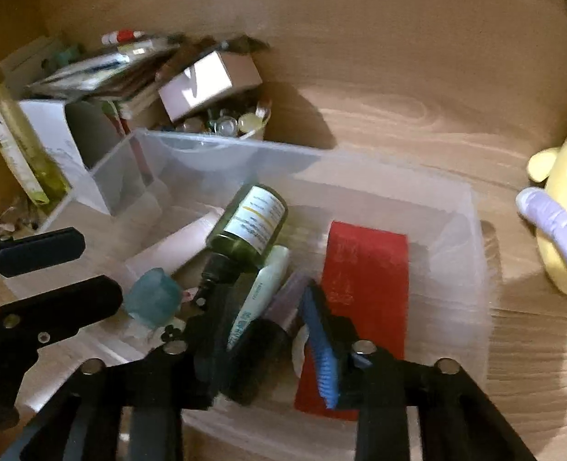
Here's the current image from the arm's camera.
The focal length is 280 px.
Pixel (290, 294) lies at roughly 16 centimeters from the camera.
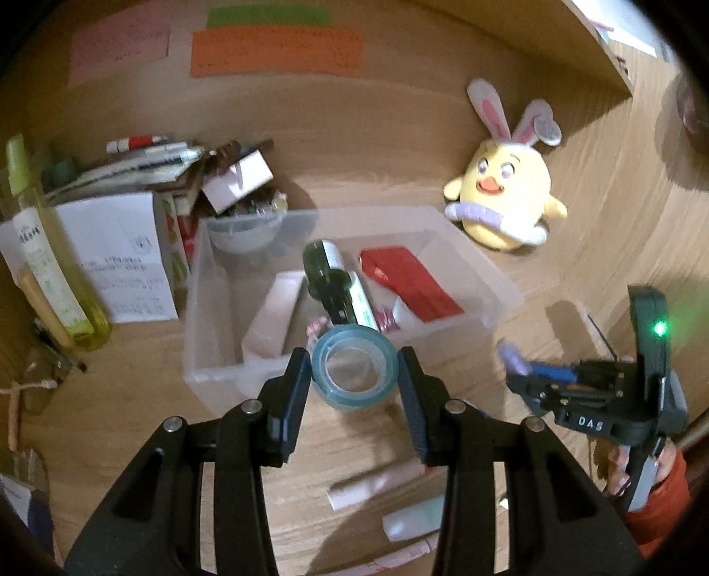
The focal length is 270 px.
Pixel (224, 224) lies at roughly 23 centimeters from the camera.
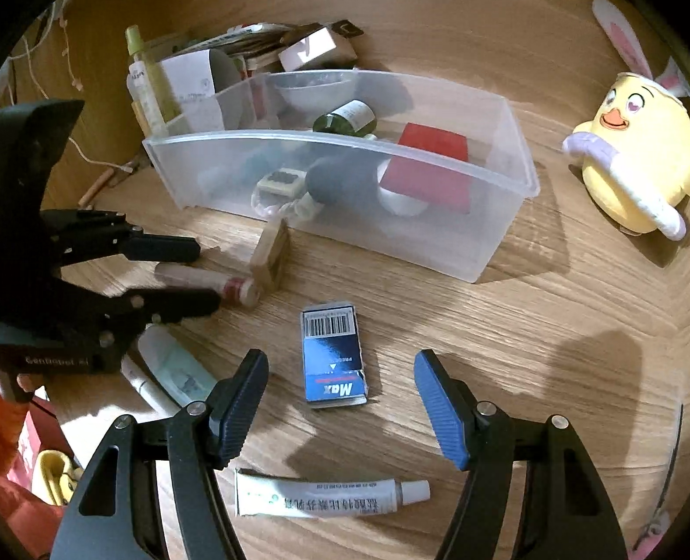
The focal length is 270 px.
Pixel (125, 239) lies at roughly 13 centimeters from the camera.
